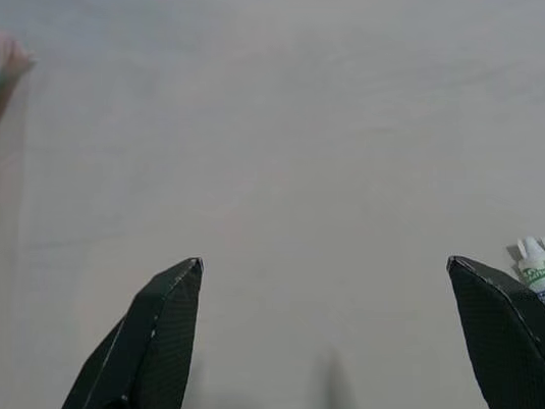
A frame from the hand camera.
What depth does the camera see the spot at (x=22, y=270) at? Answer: The depth is 28 cm.
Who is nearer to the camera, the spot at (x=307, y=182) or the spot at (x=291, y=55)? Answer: It looks like the spot at (x=307, y=182) is nearer.
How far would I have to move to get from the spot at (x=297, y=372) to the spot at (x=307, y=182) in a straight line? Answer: Around 13 cm, point to point.
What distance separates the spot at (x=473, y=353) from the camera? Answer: 9 cm or so.
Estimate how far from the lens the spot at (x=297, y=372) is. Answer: Looks like 20 cm.
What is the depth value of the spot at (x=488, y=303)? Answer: Roughly 8 cm from the viewpoint.
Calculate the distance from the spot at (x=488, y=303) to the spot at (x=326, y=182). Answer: Roughly 20 cm in a straight line.
